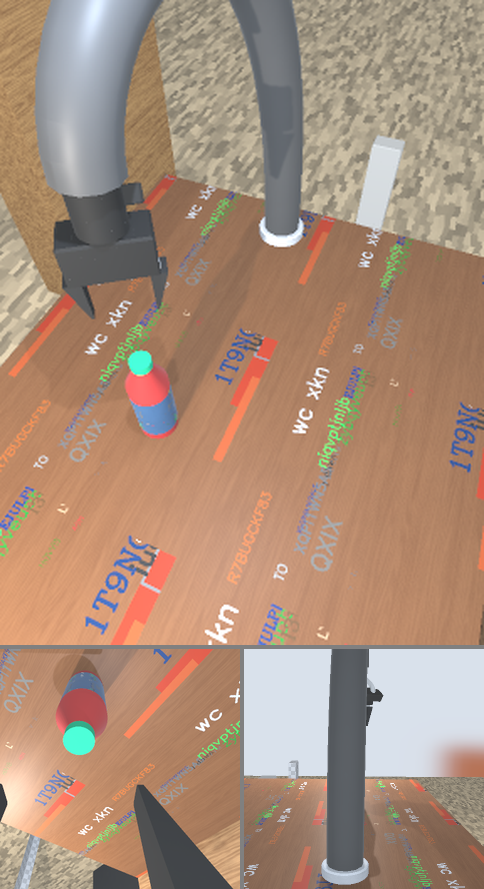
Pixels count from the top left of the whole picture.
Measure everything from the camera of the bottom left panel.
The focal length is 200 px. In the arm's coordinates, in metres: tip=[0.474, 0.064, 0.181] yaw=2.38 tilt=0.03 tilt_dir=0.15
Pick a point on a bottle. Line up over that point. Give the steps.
Bottle: at (82, 712)
Going straight down, the gripper lands at: (79, 727)
Gap right in the image ≈ 0.002 m
Gap up in the image ≈ 0.003 m
Image right, in the arm's axes = (cos(yaw), sin(yaw)) = (cos(2.38), sin(2.38)) = (-0.724, 0.690)
Image up, in the arm's axes = (-sin(yaw), cos(yaw)) = (-0.690, -0.724)
Move = gap right * image right + gap up * image up = 0.002 * (-0.724, 0.690) + 0.003 * (-0.690, -0.724) = (-0.004, -0.001) m
New position = tip + move = (0.474, 0.064) + (-0.004, -0.001) = (0.470, 0.063) m
Length of the move = sqrt((-0.004)^2 + (-0.001)^2) = 0.004 m
Lined up already (within 0.02 m)? 0.004 < 0.02, so yes
